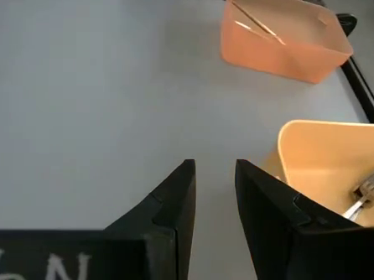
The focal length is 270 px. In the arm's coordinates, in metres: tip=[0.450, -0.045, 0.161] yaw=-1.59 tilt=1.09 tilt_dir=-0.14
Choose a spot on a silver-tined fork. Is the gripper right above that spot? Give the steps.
Silver-tined fork: pixel (369, 189)
Where the gripper would land: (164, 270)
Error right in the picture ≈ 0.224 m
Error up in the picture ≈ 0.092 m
Picture right, in the arm's axes = (cos(yaw), sin(yaw)) = (cos(-1.59), sin(-1.59)) = (-0.019, -1.000)
Picture up, in the arm's axes = (-sin(yaw), cos(yaw)) = (1.000, -0.019)
Move = error right × picture right + error up × picture up = 0.224 × (-0.019, -1.000) + 0.092 × (1.000, -0.019) = (0.088, -0.226) m
Target = tip + move = (0.450, -0.045) + (0.088, -0.226) = (0.538, -0.271) m
Length of the move = √(0.088² + (-0.226)²) = 0.243 m
Lined up (within 0.02 m)? 0.243 ≥ 0.02, so no
